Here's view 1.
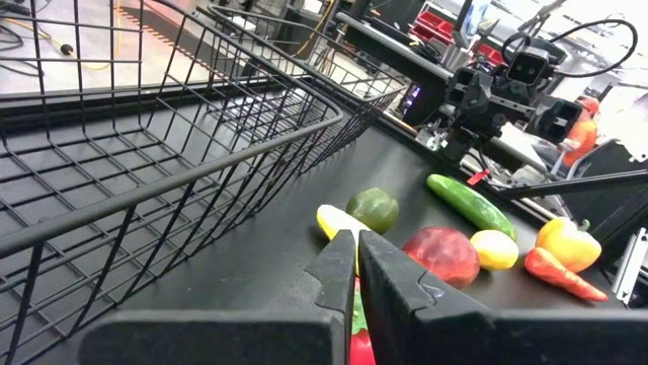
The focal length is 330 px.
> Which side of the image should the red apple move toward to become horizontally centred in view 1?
Left.
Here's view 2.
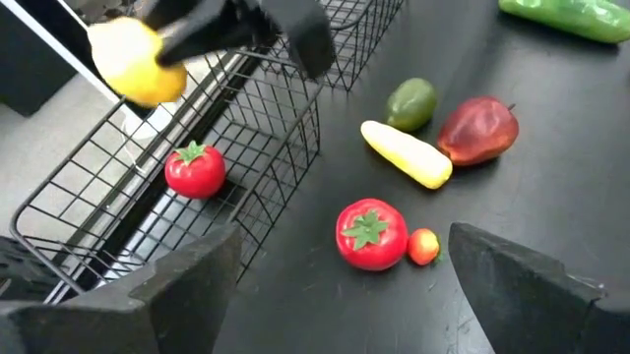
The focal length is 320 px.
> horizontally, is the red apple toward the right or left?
Right.
